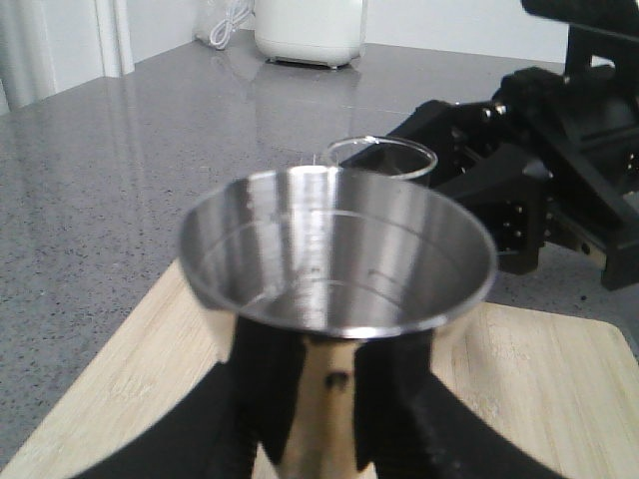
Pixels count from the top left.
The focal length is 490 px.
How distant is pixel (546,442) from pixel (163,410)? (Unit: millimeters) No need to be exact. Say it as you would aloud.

one hundred seventy-one millimetres

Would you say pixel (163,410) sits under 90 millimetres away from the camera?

no

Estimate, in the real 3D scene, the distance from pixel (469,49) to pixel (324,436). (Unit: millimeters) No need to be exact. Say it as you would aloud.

one thousand three hundred seven millimetres

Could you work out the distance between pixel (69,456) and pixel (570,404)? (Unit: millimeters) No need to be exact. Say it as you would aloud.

two hundred twenty-five millimetres

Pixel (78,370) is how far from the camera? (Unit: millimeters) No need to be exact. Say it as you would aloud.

two hundred fifty-seven millimetres

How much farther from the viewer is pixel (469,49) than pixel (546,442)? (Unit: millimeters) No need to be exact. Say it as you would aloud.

one thousand eighteen millimetres

